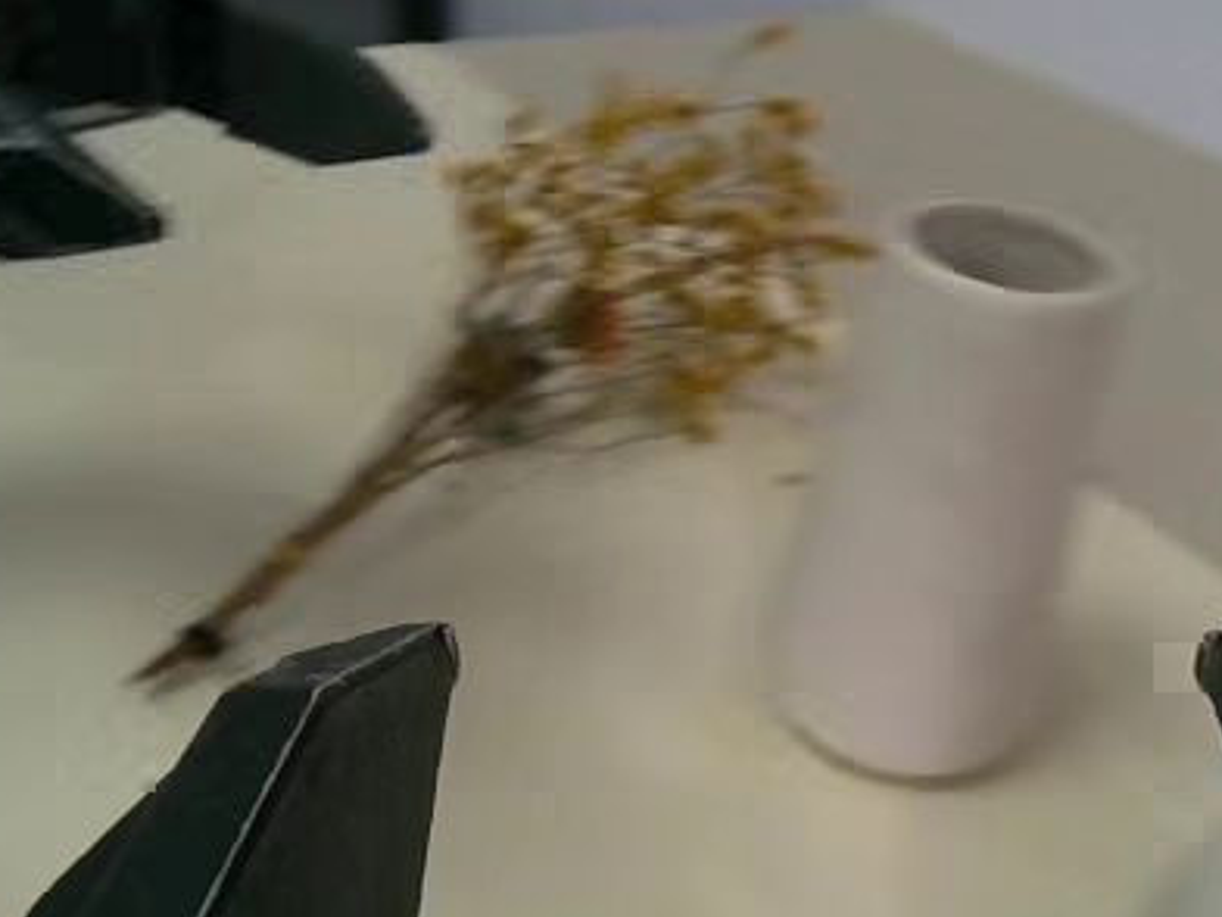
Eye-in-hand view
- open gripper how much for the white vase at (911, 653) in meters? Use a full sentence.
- To fit around the white vase at (911, 653), the fingers should spread 0.067m.
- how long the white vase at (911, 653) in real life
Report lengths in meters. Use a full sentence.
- Taking its longest dimension, the white vase at (911, 653) measures about 0.148m.
